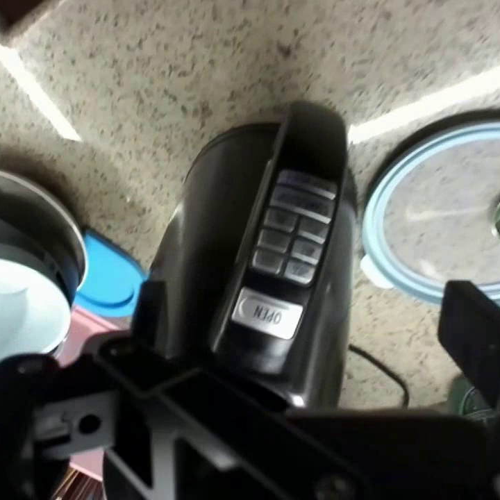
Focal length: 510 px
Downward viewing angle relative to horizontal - 50°
